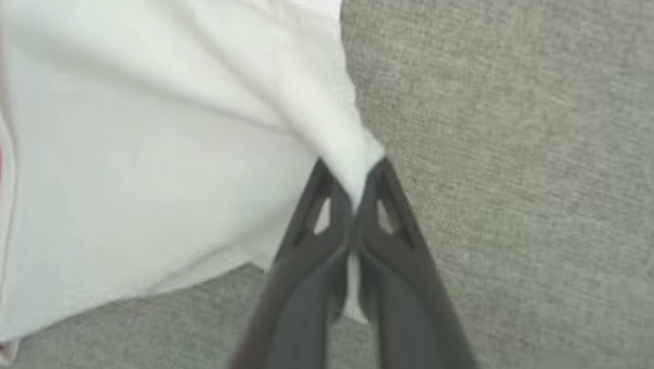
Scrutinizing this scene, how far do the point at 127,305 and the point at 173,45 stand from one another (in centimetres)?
7.0

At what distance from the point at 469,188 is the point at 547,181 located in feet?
0.064

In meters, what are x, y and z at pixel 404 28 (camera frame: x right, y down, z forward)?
(0.020, -0.040, 0.132)

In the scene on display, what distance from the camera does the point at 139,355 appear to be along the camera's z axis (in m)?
0.146

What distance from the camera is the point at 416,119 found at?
0.438 ft

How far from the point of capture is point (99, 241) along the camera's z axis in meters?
0.139

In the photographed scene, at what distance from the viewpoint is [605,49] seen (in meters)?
0.131

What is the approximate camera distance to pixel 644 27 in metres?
0.131

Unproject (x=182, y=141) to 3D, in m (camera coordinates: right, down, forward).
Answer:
(-0.036, -0.011, 0.132)

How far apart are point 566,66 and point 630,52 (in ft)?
0.056

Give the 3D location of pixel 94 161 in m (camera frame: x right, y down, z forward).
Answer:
(-0.059, -0.006, 0.135)

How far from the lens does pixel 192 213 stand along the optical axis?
135 mm

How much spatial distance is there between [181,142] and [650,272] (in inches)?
4.78

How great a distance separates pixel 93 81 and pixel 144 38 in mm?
20

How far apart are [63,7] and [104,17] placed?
0.011 meters

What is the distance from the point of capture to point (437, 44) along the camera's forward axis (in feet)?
0.434

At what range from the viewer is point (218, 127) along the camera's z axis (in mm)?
129

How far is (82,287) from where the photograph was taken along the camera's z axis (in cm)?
14.2

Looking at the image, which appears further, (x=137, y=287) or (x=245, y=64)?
(x=137, y=287)
